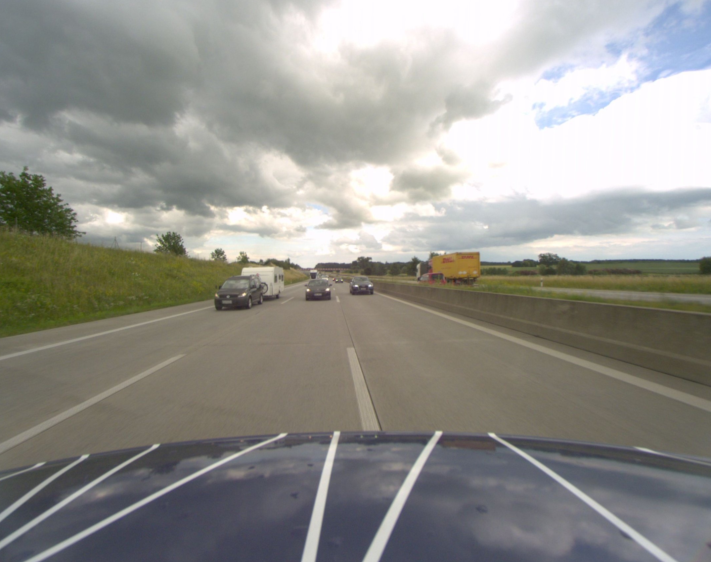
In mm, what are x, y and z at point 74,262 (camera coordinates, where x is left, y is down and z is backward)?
(20269, -1343, -20493)

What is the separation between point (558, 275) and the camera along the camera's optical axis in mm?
38659

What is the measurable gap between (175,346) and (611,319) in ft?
30.9

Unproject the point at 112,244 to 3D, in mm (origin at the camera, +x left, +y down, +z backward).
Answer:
(25086, -3785, -29636)

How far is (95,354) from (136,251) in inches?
1277

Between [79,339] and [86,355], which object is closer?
[86,355]

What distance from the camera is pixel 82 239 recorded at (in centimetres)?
2547

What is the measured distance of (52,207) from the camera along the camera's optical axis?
26030 millimetres

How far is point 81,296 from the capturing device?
53.2ft

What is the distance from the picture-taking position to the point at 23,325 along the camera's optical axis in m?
12.0

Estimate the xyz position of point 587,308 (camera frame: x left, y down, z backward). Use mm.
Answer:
(-4702, 559, -6448)

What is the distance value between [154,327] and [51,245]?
62.9 ft

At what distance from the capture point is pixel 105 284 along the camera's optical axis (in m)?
20.2

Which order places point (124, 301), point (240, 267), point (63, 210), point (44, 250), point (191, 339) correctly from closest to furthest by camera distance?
point (191, 339), point (124, 301), point (44, 250), point (63, 210), point (240, 267)

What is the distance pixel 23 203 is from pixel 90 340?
2967 centimetres

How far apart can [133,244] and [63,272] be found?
636 inches

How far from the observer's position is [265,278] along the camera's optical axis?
20.8 metres

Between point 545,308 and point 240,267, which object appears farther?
point 240,267

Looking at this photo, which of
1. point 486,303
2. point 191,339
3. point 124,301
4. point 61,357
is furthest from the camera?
point 124,301

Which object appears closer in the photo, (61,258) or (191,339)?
(191,339)

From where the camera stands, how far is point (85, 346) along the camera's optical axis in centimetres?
772

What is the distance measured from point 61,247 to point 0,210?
34.8ft

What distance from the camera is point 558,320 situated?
679 centimetres
